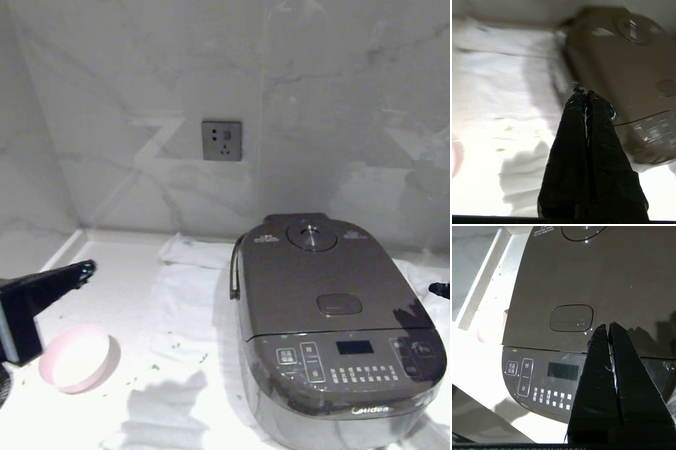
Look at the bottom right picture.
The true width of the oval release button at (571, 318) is 3cm.
